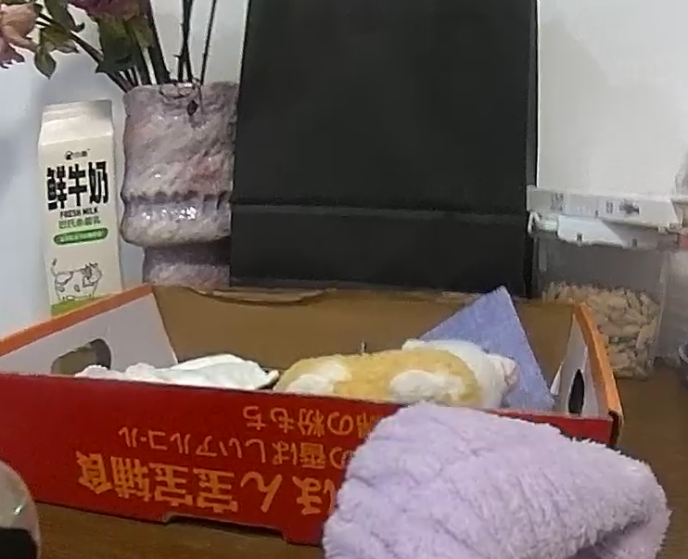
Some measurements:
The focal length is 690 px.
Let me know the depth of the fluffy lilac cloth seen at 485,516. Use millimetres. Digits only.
118
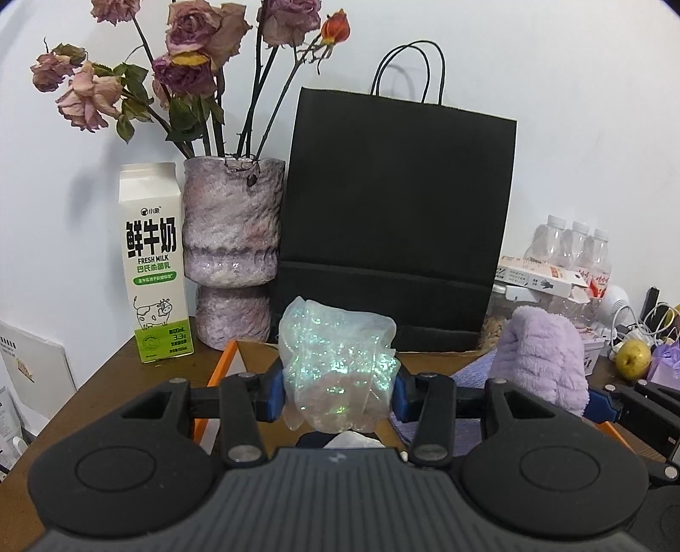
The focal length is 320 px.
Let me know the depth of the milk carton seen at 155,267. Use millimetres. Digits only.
308
